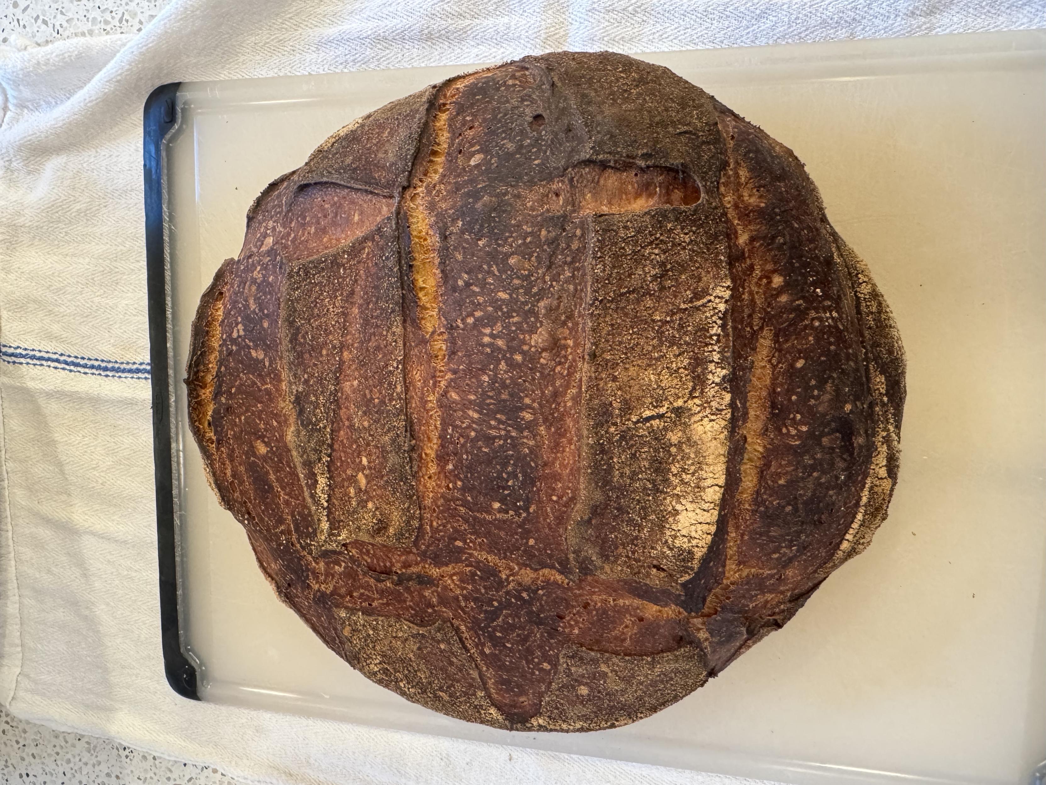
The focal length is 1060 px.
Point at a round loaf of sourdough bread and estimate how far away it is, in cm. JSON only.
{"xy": [547, 392], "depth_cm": 31.6}
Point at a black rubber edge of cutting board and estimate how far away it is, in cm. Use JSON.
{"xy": [159, 366], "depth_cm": 52.6}
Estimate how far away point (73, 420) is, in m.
0.555
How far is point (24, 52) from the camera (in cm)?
52.3
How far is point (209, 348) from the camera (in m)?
0.385
